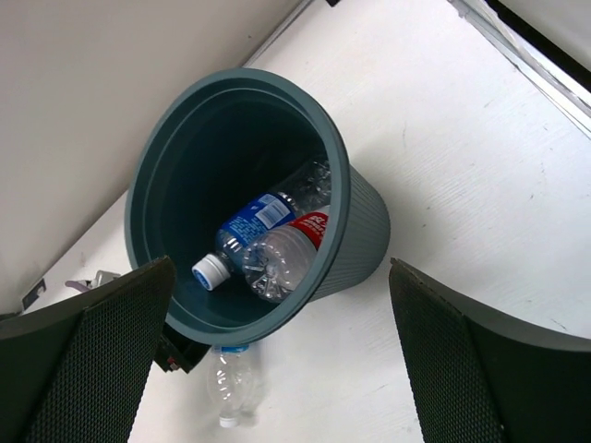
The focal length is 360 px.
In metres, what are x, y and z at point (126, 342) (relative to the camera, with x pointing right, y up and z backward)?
(-0.051, -0.035, -0.109)

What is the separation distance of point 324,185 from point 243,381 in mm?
346

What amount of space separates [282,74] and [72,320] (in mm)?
574

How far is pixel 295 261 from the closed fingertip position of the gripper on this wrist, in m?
0.143

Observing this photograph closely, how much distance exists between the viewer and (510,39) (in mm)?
431

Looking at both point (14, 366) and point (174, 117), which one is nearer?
point (14, 366)

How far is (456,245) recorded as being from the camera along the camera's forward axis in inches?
16.95

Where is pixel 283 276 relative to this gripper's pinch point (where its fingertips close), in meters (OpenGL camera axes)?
(-0.003, -0.024, -0.146)

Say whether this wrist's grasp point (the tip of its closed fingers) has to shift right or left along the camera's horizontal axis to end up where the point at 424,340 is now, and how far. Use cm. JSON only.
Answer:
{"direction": "right", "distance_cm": 4.5}

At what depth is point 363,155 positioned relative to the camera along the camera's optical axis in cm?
50.4

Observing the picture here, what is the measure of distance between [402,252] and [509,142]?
0.178m

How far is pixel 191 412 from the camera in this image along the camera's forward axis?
601mm

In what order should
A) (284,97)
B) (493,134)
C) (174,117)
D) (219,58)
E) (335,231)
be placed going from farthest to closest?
1. (219,58)
2. (493,134)
3. (174,117)
4. (284,97)
5. (335,231)

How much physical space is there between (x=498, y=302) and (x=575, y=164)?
16.9 centimetres

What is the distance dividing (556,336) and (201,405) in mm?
620

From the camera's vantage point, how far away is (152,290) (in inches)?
5.07

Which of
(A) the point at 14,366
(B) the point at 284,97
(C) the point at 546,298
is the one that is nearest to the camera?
(A) the point at 14,366

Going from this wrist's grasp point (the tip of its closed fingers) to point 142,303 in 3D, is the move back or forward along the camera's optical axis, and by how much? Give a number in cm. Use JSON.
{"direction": "back", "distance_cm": 2.9}

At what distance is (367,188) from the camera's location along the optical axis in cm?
37.6

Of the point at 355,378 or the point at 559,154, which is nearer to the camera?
the point at 559,154

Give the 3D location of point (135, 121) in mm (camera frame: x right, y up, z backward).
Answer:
(-286, 189, -641)

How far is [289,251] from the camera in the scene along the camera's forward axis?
296mm

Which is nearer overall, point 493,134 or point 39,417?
point 39,417

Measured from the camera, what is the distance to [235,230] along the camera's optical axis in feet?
1.190

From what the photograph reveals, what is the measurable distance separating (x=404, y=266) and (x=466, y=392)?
57 mm

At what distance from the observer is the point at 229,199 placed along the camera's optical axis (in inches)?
17.38

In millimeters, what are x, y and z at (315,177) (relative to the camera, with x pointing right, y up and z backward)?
(22, 55, -406)
